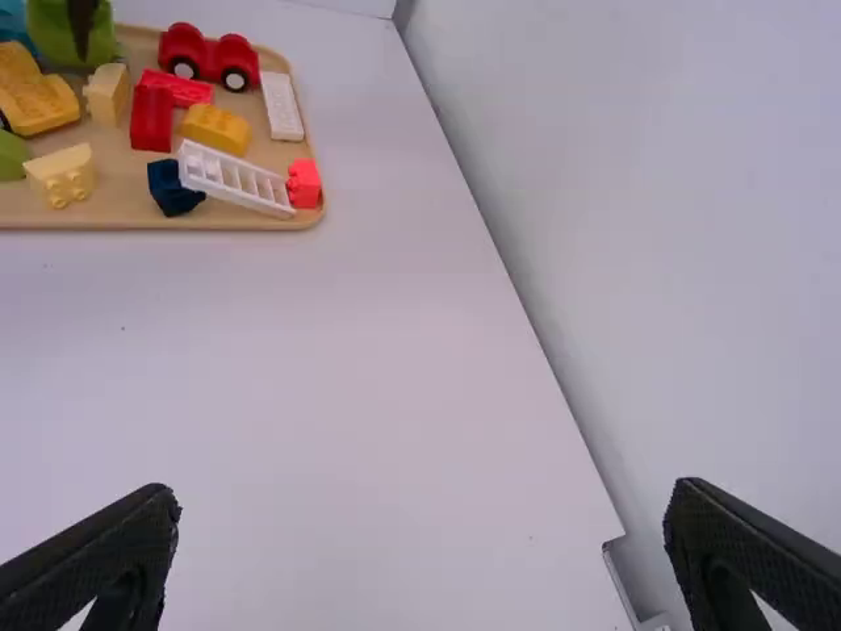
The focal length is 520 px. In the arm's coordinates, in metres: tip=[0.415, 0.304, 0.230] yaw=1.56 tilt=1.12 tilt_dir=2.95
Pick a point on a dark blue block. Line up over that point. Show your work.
Dark blue block: at (176, 200)
Where the gripper would land: below the picture
Gap right in the picture ≈ -0.126 m
Gap up in the picture ≈ 0.294 m
Picture right, in the arm's axes = (cos(yaw), sin(yaw)) = (cos(1.56), sin(1.56)) = (0.011, 1.000)
Picture up, in the arm's axes = (-sin(yaw), cos(yaw)) = (-1.000, 0.011)
Move = gap right * picture right + gap up * picture up = -0.126 * (0.011, 1.000) + 0.294 * (-1.000, 0.011) = (-0.295, -0.123) m
Target = tip + move = (0.415, 0.304) + (-0.295, -0.123) = (0.120, 0.181) m
Length of the move = sqrt((-0.295)^2 + (-0.123)^2) = 0.320 m
Lined up to begin with (within 0.02 m)? 0.320 >= 0.02, so no
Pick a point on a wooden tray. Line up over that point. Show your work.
Wooden tray: at (121, 204)
Where the gripper would land: below the picture
Gap right in the picture ≈ -0.170 m
Gap up in the picture ≈ 0.296 m
Picture right, in the arm's axes = (cos(yaw), sin(yaw)) = (cos(1.56), sin(1.56)) = (0.011, 1.000)
Picture up, in the arm's axes = (-sin(yaw), cos(yaw)) = (-1.000, 0.011)
Move = gap right * picture right + gap up * picture up = -0.170 * (0.011, 1.000) + 0.296 * (-1.000, 0.011) = (-0.298, -0.167) m
Target = tip + move = (0.415, 0.304) + (-0.298, -0.167) = (0.117, 0.137) m
Length of the move = sqrt((-0.298)^2 + (-0.167)^2) = 0.342 m
Lined up to begin with (within 0.02 m)? 0.342 >= 0.02, so no
